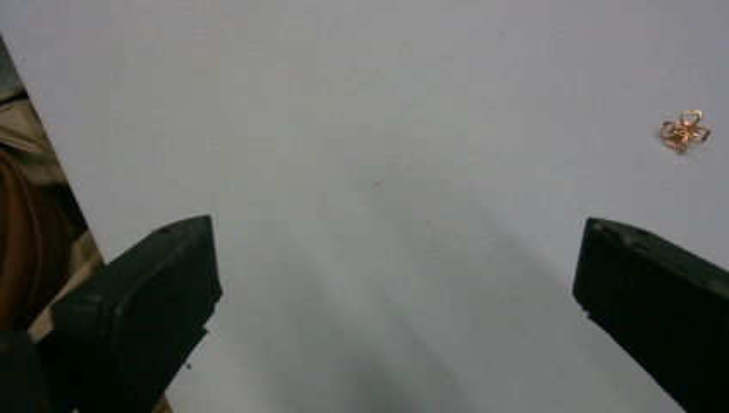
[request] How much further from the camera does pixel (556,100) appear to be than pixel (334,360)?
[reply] 6.6 cm
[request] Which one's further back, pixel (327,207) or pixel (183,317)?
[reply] pixel (327,207)
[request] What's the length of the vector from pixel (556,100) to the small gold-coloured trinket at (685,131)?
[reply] 6.2 cm
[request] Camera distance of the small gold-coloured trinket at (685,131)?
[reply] 18.7 cm
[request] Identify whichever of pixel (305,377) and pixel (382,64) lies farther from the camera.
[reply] pixel (382,64)
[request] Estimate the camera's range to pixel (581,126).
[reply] 19.7 cm
